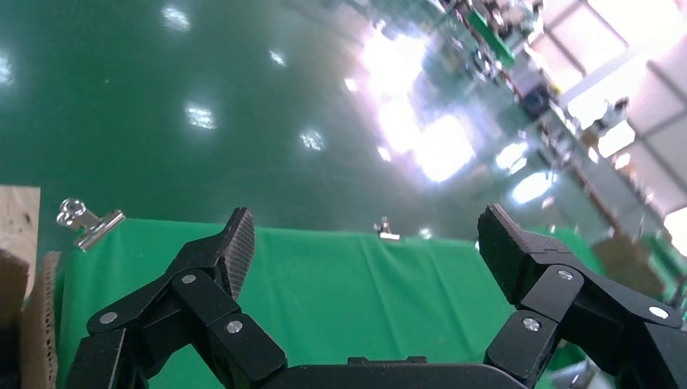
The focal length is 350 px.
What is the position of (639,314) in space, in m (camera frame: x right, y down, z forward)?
(0.076, 0.030, 0.090)

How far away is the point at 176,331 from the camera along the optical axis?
0.10 metres

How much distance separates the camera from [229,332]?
0.09m

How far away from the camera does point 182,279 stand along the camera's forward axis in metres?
0.10

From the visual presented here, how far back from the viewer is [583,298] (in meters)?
0.10

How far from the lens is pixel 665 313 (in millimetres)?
91

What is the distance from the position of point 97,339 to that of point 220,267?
0.131 feet

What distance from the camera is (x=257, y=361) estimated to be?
77 mm

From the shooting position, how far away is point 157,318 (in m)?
0.10

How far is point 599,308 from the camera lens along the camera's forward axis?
99 millimetres

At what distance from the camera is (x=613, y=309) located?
0.10 meters

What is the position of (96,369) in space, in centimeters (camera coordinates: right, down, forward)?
(-5.5, 3.8, 7.7)

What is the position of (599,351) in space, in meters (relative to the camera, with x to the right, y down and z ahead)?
(0.073, 0.044, 0.101)
